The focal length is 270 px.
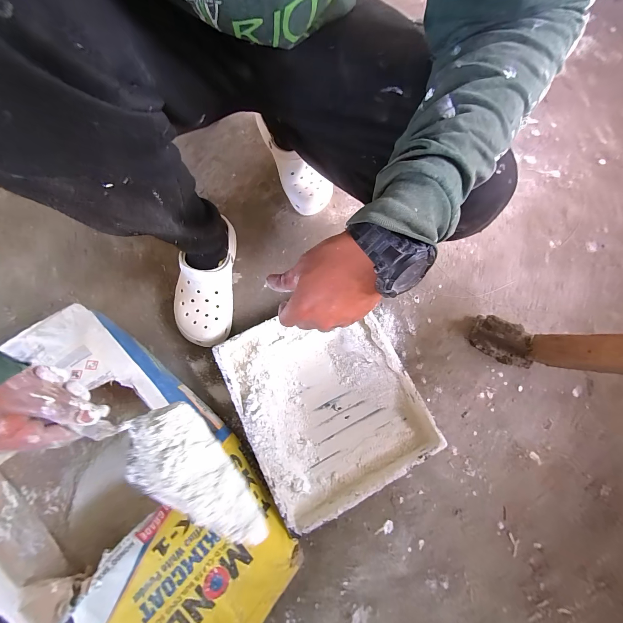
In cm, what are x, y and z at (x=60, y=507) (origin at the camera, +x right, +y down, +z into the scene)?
(-41.9, 32.8, 45.9)

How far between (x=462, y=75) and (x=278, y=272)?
44.4cm

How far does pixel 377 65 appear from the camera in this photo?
295 millimetres

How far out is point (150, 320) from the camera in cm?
56.9

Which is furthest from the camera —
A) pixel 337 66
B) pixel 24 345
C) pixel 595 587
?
pixel 595 587

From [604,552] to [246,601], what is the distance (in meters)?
0.615

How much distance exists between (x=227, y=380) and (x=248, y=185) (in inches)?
18.50

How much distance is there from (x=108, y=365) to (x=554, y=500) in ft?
2.662

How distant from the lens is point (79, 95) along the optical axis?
152 millimetres

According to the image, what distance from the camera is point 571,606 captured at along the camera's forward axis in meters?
0.459

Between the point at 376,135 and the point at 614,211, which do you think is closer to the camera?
the point at 376,135

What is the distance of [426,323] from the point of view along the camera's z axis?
0.590 metres

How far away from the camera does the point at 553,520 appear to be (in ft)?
1.622

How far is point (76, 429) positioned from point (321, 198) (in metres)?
0.577

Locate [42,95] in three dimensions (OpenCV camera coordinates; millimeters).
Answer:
(-138, -111, 141)

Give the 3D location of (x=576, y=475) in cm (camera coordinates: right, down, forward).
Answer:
(50.3, 31.2, 52.0)

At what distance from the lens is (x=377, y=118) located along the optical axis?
307 millimetres

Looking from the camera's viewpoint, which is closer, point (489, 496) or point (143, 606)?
point (143, 606)

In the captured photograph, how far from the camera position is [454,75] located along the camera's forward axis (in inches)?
9.21

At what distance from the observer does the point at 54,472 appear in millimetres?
479

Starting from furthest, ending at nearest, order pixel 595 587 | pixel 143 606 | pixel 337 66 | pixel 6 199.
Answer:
pixel 6 199, pixel 595 587, pixel 143 606, pixel 337 66

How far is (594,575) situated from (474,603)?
0.714 ft

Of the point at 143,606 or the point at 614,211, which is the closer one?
the point at 143,606
